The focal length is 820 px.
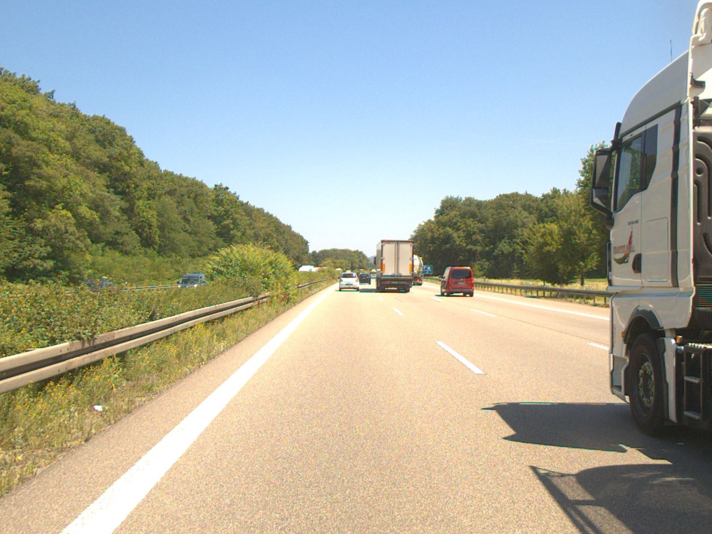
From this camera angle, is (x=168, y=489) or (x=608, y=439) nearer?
(x=168, y=489)

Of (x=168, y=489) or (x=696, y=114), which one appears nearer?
(x=168, y=489)

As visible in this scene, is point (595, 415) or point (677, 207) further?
point (595, 415)

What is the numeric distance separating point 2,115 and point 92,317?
225 feet

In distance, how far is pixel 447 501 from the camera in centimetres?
557

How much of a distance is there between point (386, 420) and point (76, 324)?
3.74m

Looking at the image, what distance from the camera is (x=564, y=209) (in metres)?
70.0

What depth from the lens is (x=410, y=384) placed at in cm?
1120

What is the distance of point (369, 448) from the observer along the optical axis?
23.5ft

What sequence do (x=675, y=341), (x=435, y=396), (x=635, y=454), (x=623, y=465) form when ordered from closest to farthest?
1. (x=623, y=465)
2. (x=635, y=454)
3. (x=675, y=341)
4. (x=435, y=396)

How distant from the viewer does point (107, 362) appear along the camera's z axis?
10.1 meters

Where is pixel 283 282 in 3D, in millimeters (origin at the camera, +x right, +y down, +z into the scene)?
(-3079, 624, 35291)

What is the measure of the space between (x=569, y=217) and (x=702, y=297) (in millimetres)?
62577

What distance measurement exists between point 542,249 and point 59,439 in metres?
72.5

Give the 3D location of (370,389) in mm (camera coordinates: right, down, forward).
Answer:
(181, 1526, 10760)

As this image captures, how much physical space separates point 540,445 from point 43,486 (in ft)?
13.6

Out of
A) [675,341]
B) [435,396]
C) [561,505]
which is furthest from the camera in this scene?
[435,396]

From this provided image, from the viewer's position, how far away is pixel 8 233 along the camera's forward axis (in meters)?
67.4

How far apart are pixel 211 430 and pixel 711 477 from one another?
4385mm

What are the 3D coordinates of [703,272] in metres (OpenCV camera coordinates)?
(2.92, 0.04, 6.87)

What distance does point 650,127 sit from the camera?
25.7 feet

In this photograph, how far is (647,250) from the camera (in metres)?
8.39

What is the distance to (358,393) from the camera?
10.3 m
